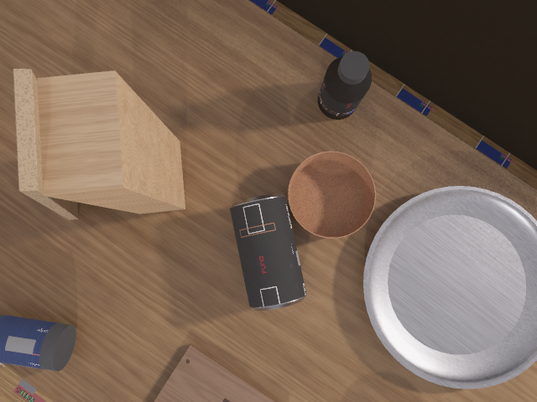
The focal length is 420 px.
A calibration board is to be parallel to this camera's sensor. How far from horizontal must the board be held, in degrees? Around 5°.
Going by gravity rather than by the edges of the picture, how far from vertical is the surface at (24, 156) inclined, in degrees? Around 71°.
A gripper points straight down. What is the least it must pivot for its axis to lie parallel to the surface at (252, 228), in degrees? Around 70°.
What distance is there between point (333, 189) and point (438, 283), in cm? Around 16.9 centimeters.
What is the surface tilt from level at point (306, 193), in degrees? Around 0°.
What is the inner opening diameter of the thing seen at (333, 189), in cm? Around 9.8 centimeters.
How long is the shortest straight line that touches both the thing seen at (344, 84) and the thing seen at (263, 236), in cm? Around 11.7 centimeters.
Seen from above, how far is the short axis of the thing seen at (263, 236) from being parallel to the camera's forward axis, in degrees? Around 78°.
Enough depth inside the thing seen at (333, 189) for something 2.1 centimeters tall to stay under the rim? Yes.
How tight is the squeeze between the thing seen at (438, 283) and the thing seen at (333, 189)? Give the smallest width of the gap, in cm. Around 2.1 centimeters.
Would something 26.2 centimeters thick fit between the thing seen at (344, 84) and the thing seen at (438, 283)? No.
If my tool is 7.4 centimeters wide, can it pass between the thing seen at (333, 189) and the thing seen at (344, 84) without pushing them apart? No.
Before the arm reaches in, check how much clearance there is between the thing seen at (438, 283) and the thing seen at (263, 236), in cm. Around 6.8 centimeters.
